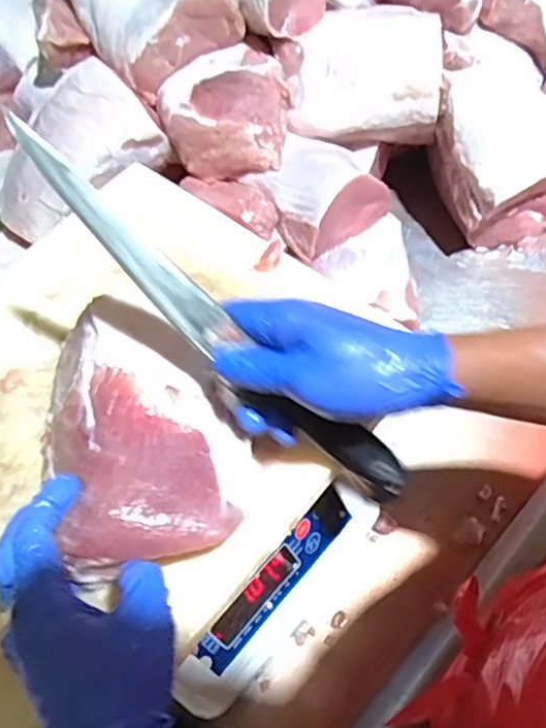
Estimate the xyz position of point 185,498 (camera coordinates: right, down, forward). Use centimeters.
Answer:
(-5.1, 8.0, 38.6)

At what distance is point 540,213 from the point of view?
2.426 feet

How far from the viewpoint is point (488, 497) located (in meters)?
0.606

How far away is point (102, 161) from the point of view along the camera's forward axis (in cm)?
66.0

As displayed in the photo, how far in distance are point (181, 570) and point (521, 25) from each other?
0.684m

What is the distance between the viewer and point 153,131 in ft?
2.208

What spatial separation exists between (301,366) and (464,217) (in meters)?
0.432

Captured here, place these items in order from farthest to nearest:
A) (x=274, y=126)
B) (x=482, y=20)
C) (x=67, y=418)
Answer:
(x=482, y=20)
(x=274, y=126)
(x=67, y=418)

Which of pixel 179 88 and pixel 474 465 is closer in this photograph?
pixel 474 465

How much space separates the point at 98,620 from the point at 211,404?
0.152 meters

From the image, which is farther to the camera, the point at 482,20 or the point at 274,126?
the point at 482,20

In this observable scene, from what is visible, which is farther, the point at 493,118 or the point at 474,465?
the point at 493,118

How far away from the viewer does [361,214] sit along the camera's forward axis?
2.290ft

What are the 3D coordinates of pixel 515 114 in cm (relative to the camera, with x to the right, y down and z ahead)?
(25.8, -26.1, 71.2)

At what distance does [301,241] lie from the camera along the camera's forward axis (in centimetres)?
67.5

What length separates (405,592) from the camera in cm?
57.5

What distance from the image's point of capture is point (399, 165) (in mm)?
795

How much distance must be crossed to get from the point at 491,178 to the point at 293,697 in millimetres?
529

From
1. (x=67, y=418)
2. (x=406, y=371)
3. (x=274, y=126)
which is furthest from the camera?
(x=274, y=126)

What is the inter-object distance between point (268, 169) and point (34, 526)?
0.449 meters

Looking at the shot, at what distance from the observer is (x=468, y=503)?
1.994ft

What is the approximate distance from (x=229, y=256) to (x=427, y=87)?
0.319m

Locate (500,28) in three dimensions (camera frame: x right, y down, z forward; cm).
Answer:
(25.0, -36.3, 74.8)
